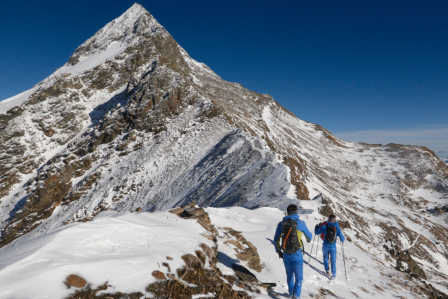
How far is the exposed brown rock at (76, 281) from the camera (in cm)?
438.7
